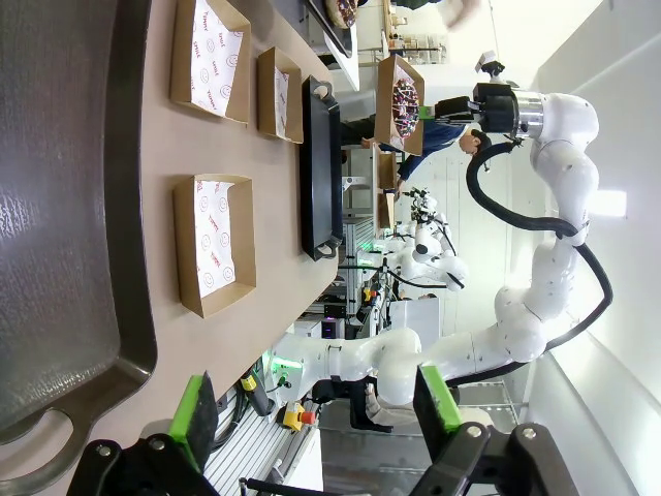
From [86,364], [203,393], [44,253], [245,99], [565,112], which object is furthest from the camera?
[565,112]

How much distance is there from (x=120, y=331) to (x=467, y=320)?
4.736 m

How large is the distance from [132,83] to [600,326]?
124.02 inches

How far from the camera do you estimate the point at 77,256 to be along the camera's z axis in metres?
0.238

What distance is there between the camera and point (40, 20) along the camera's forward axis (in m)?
0.172

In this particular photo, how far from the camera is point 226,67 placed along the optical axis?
0.417m

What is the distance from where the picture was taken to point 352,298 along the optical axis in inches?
97.00

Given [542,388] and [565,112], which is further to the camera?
[542,388]

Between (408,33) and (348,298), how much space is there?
350.3 centimetres

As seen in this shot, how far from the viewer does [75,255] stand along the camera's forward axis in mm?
236

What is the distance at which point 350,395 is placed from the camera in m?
3.295

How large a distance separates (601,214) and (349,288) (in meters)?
2.065

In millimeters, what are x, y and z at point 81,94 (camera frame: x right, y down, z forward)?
(-188, -124, 228)

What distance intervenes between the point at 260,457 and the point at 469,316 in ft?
13.610

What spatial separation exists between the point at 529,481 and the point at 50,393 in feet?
0.912

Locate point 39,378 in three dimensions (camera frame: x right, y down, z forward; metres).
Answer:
(-0.194, 0.084, 0.194)

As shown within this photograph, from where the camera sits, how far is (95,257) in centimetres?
25.5

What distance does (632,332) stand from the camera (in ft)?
6.135

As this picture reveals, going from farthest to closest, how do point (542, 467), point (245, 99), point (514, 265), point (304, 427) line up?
1. point (514, 265)
2. point (304, 427)
3. point (245, 99)
4. point (542, 467)

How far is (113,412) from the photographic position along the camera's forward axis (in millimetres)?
264

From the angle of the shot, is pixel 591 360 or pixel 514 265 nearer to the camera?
pixel 591 360

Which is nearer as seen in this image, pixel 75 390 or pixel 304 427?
pixel 75 390

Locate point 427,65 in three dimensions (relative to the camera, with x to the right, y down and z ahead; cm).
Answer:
(115.6, -212.8, 372.9)
